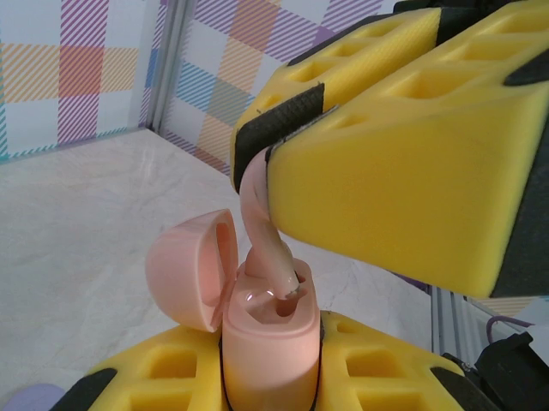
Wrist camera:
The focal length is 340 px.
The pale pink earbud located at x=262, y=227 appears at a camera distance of 6.8 centimeters.
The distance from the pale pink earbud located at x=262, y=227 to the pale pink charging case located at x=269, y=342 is 2.2 centimeters.
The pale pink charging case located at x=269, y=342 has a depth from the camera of 6.0 centimeters.
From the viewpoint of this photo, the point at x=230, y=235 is 9.3 centimeters away.
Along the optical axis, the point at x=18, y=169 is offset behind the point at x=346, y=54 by 42.5 centimeters.
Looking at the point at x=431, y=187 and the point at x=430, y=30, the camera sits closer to the point at x=431, y=187.
